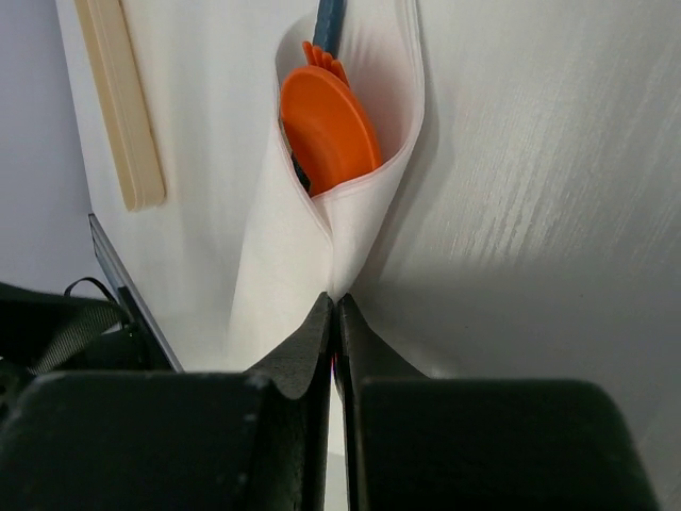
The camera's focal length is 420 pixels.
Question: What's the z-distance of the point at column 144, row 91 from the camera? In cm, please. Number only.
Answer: 30.1

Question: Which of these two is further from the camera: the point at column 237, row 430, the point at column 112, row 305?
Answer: point at column 112, row 305

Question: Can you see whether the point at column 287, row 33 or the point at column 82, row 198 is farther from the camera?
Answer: point at column 82, row 198

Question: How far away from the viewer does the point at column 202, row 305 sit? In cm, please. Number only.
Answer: 30.2

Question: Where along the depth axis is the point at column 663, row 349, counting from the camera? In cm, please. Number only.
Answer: 7.9

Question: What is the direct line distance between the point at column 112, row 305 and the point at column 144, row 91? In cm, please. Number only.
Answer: 17.5

